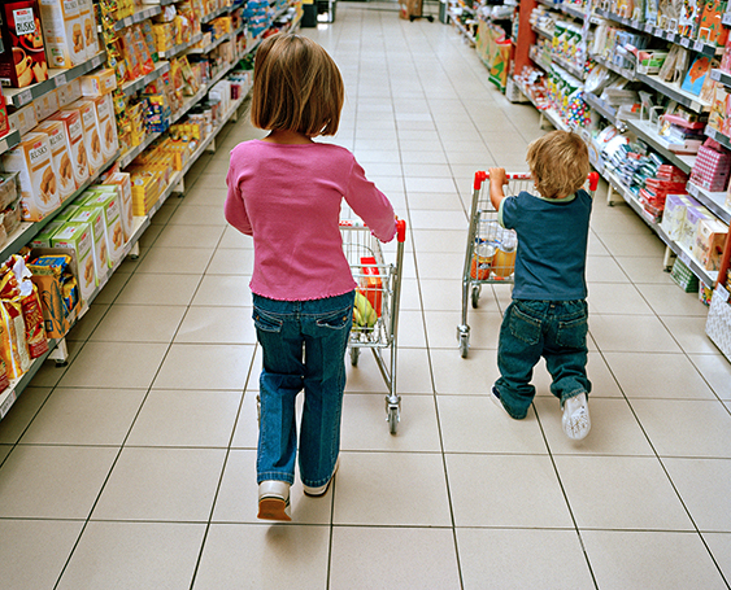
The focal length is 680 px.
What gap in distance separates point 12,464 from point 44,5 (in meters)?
2.08

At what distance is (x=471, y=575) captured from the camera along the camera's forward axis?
2.20 m

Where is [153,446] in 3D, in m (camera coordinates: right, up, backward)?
(-0.86, -0.61, -2.73)

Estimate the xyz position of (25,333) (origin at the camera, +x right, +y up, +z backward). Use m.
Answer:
(-1.41, -0.16, -2.80)

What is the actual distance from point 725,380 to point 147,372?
2.77 meters

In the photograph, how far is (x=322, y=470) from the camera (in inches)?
93.1

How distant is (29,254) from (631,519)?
2710 mm

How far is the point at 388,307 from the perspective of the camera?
281 centimetres

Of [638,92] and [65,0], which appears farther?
[638,92]

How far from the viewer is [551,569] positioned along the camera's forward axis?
87.6 inches

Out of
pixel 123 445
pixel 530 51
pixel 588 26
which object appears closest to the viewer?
pixel 123 445

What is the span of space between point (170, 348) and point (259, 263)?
1.59 meters

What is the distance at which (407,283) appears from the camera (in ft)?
13.7

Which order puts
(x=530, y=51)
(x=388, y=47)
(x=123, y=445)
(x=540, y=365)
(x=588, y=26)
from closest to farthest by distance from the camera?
1. (x=123, y=445)
2. (x=540, y=365)
3. (x=588, y=26)
4. (x=530, y=51)
5. (x=388, y=47)

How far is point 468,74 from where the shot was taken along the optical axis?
1070 cm

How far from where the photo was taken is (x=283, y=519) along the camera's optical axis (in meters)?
2.18

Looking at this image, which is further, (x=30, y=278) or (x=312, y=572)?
(x=30, y=278)

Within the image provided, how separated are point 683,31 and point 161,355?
374 centimetres

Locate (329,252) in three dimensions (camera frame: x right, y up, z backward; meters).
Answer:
(-0.11, 0.13, -2.01)

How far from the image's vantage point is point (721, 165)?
12.7 ft

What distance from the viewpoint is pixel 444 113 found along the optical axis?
27.1 ft

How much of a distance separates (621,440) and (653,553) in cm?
63

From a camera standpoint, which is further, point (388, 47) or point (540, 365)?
point (388, 47)
